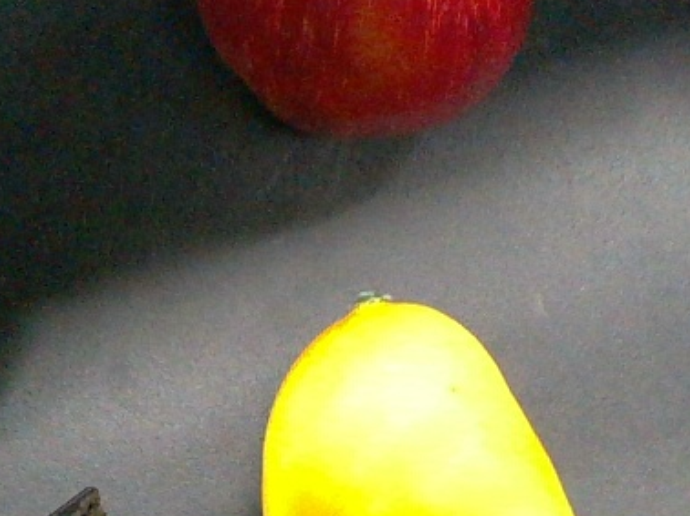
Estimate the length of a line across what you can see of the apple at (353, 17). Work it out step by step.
Physical size ≈ 6.7 cm
Edge pixels: (201, 17), (530, 17)
Size in pixels = 530 - 201 = 329 px
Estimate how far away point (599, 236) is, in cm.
19.0
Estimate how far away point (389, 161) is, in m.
0.184
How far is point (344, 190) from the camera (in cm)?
18.2
